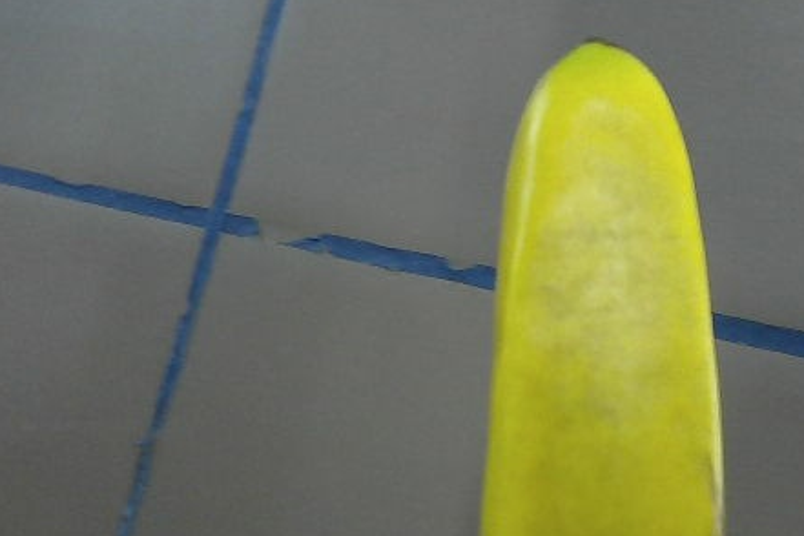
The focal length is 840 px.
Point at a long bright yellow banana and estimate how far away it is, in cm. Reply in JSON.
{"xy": [602, 494], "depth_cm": 12.5}
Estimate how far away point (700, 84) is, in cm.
36.1
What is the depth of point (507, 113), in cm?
38.6
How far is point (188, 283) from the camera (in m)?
0.417
